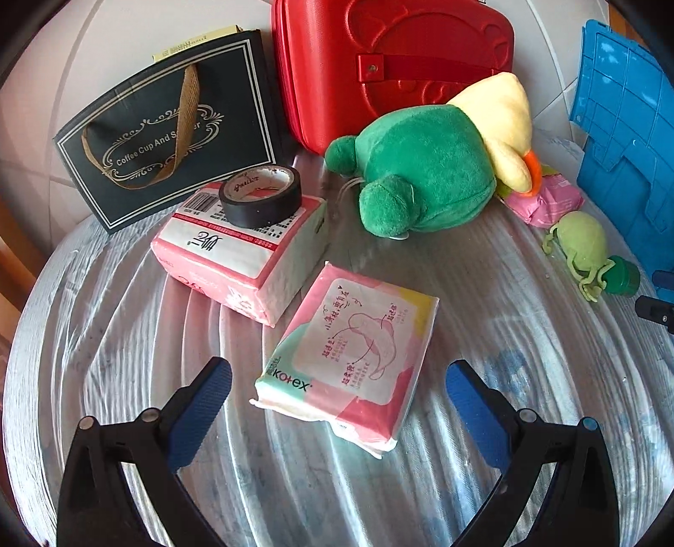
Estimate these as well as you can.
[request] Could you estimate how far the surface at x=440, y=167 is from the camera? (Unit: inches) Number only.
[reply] 5.8
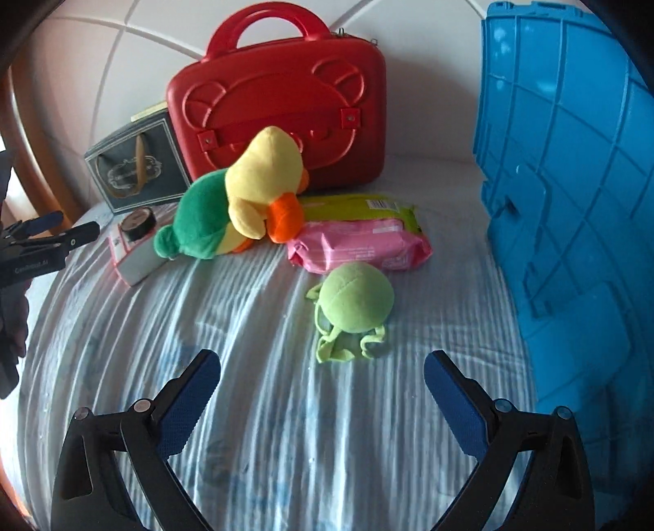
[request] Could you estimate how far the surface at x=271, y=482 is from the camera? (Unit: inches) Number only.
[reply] 5.5
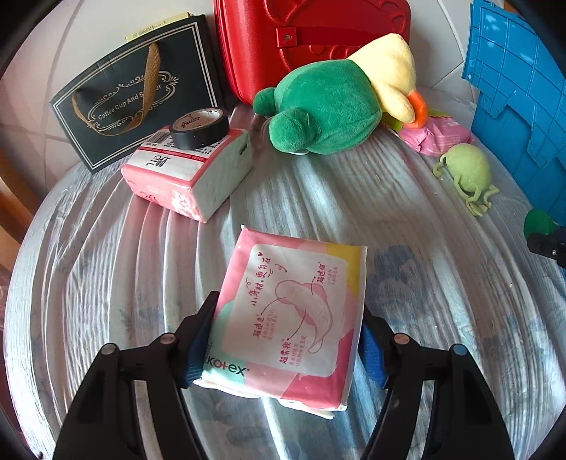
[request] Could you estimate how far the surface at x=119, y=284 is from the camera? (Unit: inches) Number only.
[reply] 6.2
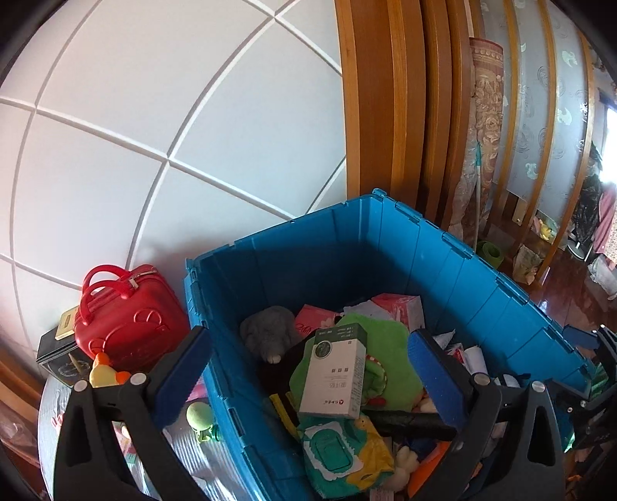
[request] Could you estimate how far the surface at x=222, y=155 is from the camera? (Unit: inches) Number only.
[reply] 18.7
